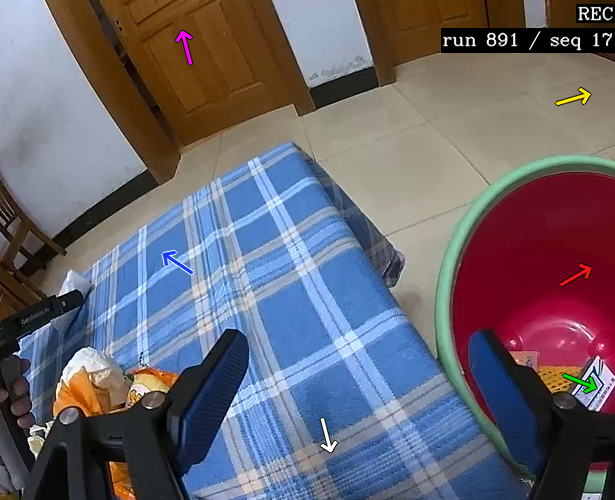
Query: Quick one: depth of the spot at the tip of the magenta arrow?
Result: 143.6 cm.
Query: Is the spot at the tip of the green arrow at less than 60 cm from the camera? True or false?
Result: True.
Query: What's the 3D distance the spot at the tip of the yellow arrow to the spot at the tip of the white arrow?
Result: 171.6 cm.
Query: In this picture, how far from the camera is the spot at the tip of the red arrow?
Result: 26.4 cm.
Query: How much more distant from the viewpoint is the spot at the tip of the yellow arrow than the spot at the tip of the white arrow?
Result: 84.2 cm.
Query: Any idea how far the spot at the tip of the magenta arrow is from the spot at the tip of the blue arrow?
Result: 172.3 cm.
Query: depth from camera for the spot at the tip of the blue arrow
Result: 30.8 cm.
